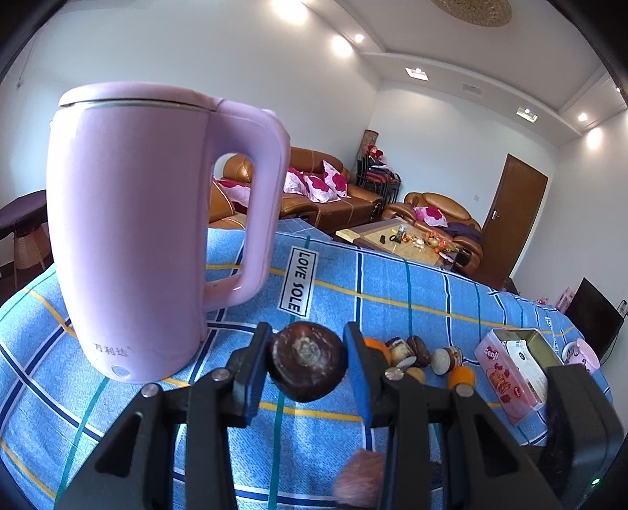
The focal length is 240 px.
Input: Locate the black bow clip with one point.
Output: I don't see any black bow clip in this image.
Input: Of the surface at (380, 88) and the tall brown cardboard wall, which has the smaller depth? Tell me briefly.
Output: This image doesn't seem to have a tall brown cardboard wall in it.
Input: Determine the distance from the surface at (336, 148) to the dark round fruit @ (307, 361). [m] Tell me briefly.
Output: About 3.87 metres, straight-line.
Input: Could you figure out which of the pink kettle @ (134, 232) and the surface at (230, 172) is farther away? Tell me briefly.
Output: the surface at (230, 172)
